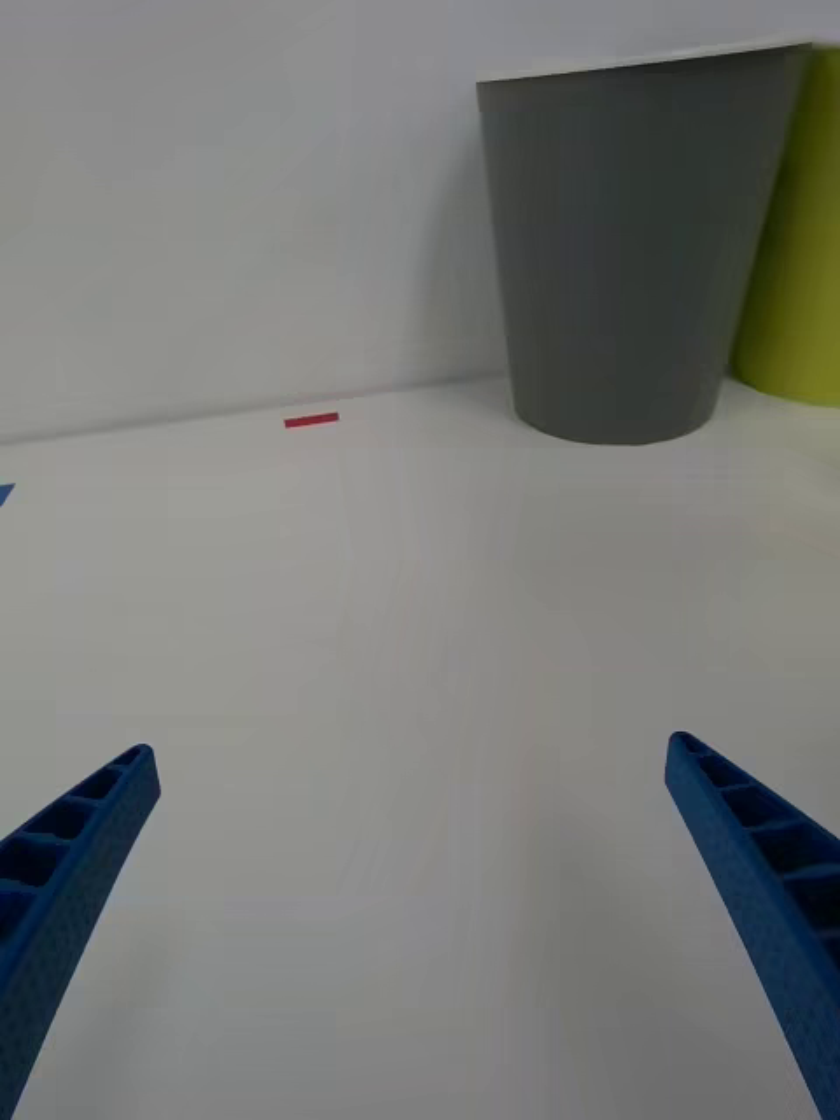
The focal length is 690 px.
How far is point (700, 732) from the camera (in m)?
0.283
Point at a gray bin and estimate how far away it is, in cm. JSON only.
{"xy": [622, 247], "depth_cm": 41.4}
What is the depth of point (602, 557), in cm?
39.0
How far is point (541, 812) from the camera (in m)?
0.255
